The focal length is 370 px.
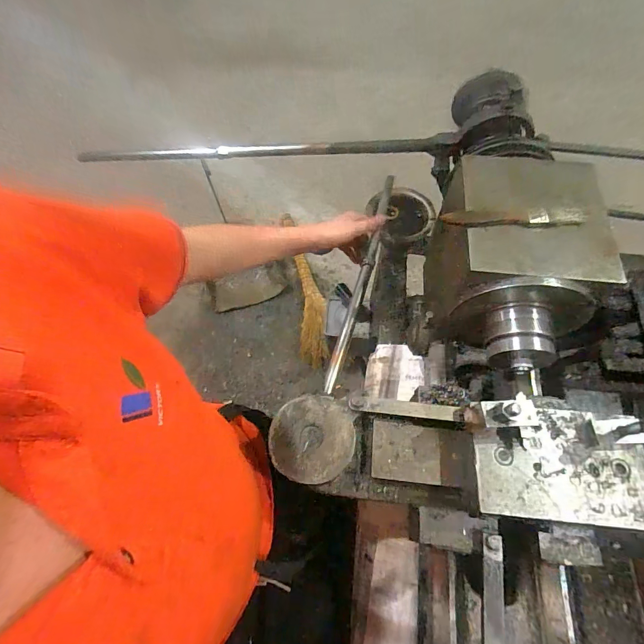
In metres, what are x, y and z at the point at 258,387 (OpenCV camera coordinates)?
(-0.240, 0.249, 1.401)

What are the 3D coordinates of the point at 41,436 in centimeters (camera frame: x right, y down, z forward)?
(-12.4, 5.1, 16.3)

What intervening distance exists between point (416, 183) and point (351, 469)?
541mm

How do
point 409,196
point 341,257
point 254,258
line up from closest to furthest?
point 254,258, point 409,196, point 341,257

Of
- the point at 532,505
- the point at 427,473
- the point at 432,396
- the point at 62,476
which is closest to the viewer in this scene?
the point at 62,476

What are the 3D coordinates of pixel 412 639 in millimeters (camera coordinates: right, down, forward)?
(110, 386, 449)

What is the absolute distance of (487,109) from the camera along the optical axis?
551mm

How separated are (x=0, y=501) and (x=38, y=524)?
0.020 m

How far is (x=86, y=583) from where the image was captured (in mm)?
183

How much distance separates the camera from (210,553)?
290 millimetres

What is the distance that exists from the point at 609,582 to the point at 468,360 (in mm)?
350

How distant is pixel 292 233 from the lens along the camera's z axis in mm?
553

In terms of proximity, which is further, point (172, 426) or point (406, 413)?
point (406, 413)

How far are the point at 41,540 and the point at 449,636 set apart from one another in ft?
1.311

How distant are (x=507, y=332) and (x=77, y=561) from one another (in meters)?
0.406

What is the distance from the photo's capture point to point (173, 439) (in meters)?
0.276

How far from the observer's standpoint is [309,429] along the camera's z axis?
1.433 feet

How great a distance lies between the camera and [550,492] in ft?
1.236

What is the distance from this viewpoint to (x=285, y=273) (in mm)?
1624

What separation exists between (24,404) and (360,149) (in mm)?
559

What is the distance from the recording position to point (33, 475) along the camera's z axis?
0.539 ft

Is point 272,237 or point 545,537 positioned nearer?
point 545,537

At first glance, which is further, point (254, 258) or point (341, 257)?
point (341, 257)
